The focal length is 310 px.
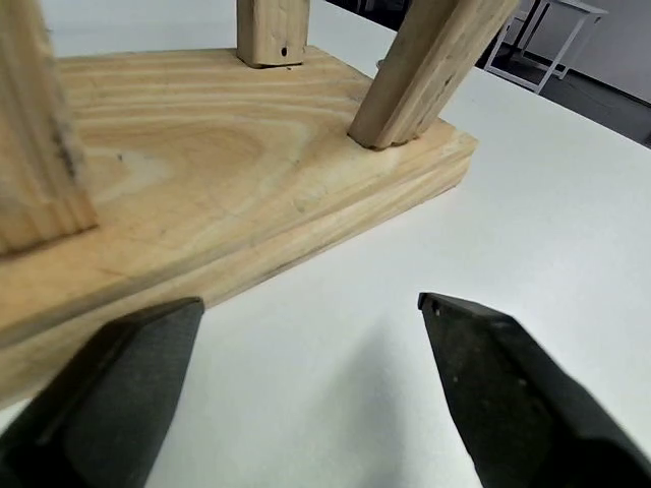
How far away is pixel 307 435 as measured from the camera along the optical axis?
0.307ft

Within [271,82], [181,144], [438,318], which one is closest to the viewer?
[438,318]

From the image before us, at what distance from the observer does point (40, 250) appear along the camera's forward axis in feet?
0.282

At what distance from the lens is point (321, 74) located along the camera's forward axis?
0.208 meters

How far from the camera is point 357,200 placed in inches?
5.34

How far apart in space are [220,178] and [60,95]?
0.055 m

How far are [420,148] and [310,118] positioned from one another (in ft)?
0.197

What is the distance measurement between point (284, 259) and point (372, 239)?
50 millimetres

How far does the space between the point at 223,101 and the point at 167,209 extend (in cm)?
8.7

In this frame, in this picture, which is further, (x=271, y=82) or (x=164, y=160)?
(x=271, y=82)

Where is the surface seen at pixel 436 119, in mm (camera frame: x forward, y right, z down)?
(189, 71, -92)

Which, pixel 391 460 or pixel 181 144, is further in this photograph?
pixel 181 144

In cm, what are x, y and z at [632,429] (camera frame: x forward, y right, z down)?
(10.9, 11.4, 5.8)

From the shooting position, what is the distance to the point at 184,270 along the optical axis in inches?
3.74

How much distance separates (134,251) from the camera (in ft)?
0.299

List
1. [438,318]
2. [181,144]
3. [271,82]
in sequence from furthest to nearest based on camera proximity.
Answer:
[271,82] > [181,144] > [438,318]

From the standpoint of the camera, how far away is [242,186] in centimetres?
11.5

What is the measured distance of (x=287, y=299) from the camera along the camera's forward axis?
12.1 cm

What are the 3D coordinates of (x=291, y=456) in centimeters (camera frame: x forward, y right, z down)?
(9.0, -0.8, 5.4)

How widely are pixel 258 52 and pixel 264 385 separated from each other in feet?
0.631

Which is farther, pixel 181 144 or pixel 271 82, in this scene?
pixel 271 82

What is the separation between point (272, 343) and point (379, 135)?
107 mm

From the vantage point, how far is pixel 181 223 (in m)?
0.100
